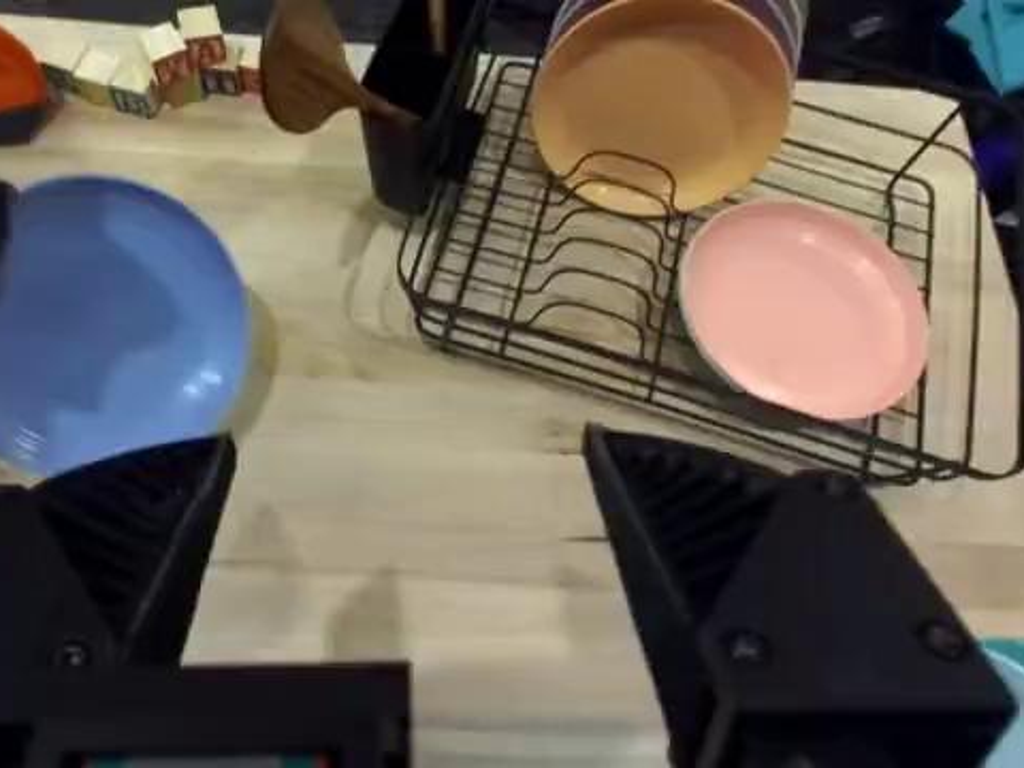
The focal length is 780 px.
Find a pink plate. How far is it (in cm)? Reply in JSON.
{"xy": [805, 310], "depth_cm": 57.5}
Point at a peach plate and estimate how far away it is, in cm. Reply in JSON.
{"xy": [658, 97], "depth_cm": 56.4}
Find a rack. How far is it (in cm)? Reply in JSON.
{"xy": [660, 321], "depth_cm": 59.4}
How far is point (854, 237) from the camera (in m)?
0.581
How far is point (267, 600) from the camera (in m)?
0.500
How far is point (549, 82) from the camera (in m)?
0.569
